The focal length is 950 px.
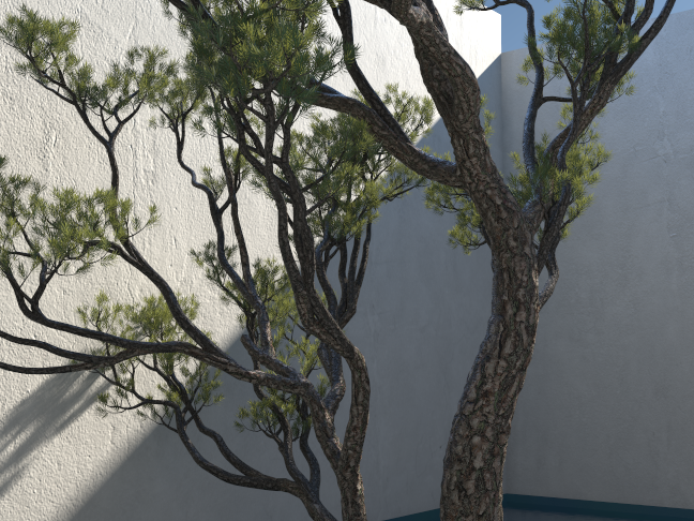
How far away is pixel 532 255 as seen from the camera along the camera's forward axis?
252cm

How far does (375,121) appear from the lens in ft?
8.79

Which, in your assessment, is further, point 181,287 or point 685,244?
point 685,244

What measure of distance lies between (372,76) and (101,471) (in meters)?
2.46

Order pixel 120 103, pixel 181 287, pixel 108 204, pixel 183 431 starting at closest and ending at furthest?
pixel 108 204
pixel 120 103
pixel 183 431
pixel 181 287

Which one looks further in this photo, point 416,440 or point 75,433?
point 416,440

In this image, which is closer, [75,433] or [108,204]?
[108,204]

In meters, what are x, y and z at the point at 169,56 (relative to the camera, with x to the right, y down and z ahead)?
(-0.71, -0.82, 3.94)

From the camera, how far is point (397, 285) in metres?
5.00

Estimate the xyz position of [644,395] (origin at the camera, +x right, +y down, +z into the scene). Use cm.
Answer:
(166, 75, 518)

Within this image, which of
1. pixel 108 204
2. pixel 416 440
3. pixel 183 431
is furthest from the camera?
pixel 416 440

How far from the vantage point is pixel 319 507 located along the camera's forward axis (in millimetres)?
2950

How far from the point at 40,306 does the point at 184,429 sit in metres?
0.67

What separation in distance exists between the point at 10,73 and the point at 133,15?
2.03 feet

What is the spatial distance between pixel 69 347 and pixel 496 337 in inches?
68.3

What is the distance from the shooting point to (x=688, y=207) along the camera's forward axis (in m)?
5.11

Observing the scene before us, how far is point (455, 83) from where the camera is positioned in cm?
237

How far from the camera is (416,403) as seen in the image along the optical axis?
505 centimetres

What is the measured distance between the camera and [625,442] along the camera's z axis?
17.1 feet

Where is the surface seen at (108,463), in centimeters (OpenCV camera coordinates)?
(-88, 76, 357)

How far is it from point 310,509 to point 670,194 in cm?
316

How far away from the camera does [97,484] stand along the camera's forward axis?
3.53 m

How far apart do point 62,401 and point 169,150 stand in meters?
1.09
